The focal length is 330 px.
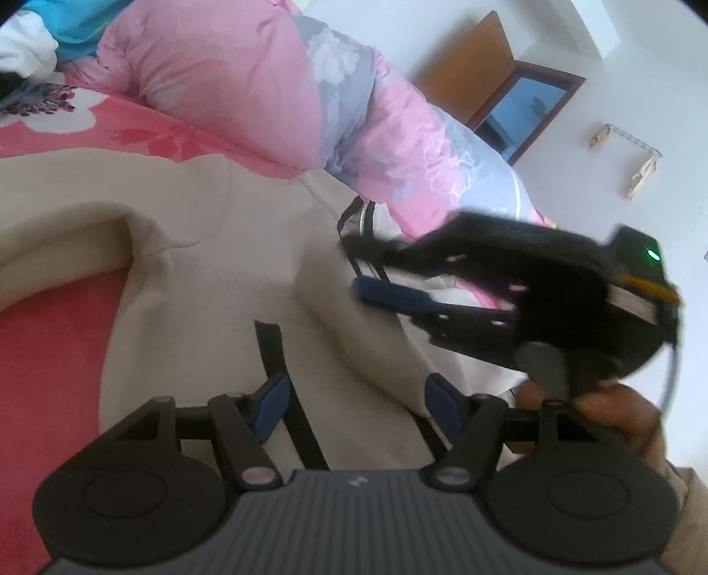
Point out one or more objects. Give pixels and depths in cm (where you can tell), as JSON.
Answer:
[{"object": "red floral sheet", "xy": [49, 335]}, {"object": "wooden door", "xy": [469, 75], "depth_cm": 200.5}, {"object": "beige zip jacket", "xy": [199, 283], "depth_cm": 18.0}]

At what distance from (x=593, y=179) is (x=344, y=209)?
1.825 metres

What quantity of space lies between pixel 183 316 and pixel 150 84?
0.390m

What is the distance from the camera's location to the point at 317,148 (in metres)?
0.507

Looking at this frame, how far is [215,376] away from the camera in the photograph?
149mm

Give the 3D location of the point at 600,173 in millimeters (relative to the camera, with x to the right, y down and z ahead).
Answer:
(1417, -745, 1425)

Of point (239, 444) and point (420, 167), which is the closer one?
point (239, 444)

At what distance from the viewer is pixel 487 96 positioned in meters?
2.287

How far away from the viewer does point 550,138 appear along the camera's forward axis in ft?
5.794

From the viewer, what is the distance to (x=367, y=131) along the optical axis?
1.700 feet

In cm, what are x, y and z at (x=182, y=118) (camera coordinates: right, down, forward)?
(-23.1, -24.3, 34.6)

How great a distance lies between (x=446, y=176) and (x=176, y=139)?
440 millimetres

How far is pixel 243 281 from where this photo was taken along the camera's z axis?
0.207 meters

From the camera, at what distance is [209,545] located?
0.128 feet

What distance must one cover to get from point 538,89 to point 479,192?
8.106 feet

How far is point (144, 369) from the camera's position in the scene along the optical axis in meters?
0.124

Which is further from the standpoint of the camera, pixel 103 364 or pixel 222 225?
pixel 222 225

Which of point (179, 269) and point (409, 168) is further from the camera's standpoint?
point (409, 168)
